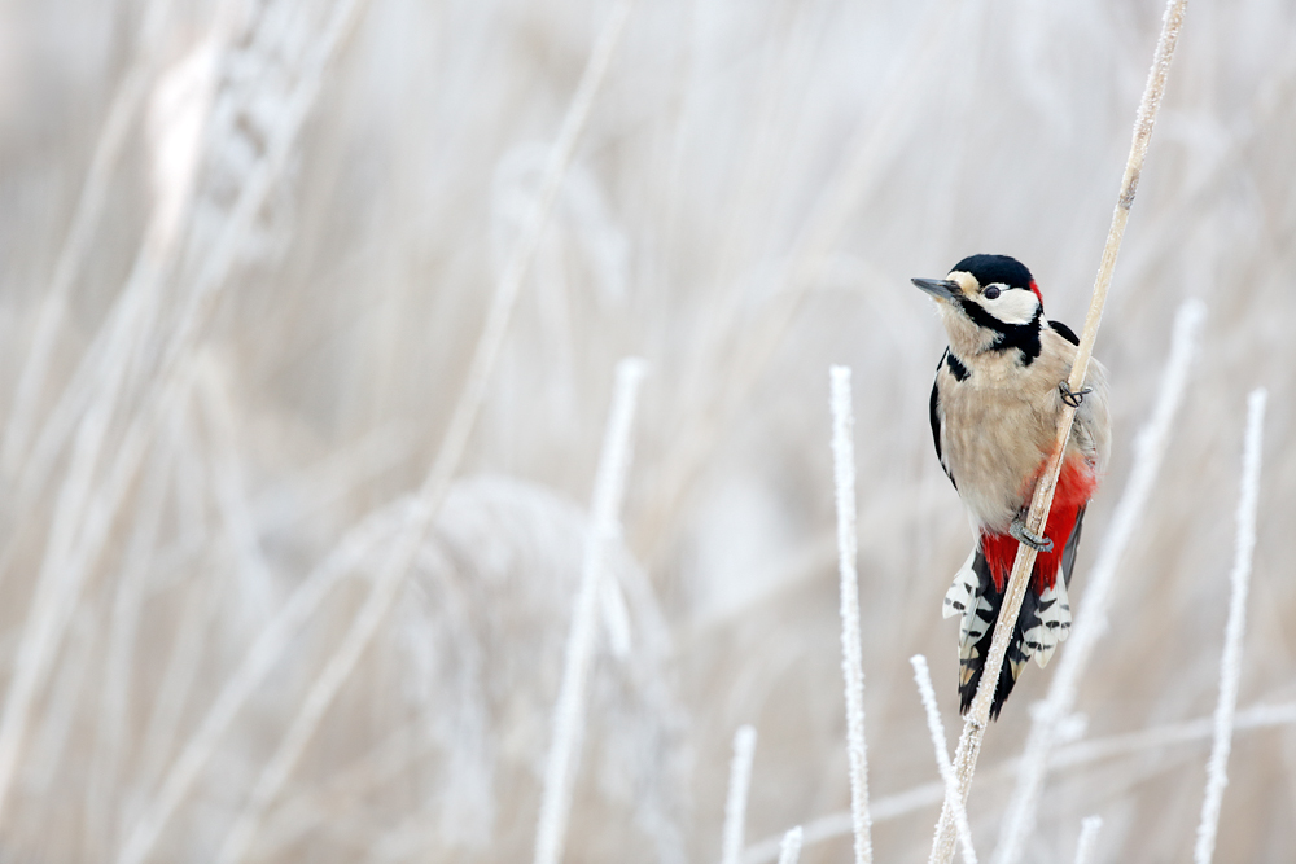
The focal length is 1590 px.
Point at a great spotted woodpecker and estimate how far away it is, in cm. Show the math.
Position in the image: (1011, 454)
Edges: (995, 714), (1003, 255)
Apparent size = sqrt((1003 - 995)**2 + (714 - 255)**2) = 459 px
Actual size ~ 21.0 cm
Distance from the camera = focal length * actual size / apparent size = 1590 * 21.0 / 459 = 72.7 cm
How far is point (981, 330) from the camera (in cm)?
75.4
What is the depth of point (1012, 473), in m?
0.72
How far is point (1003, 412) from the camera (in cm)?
72.9
